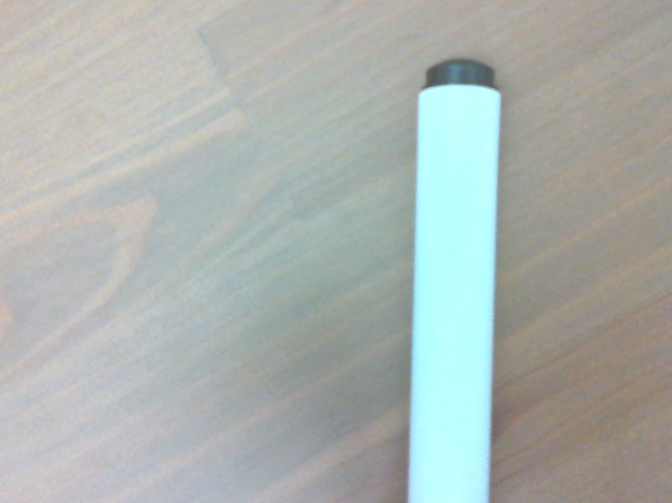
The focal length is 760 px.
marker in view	Yes.
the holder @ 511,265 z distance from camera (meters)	Holder not visible.
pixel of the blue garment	Can't see any blue garment.
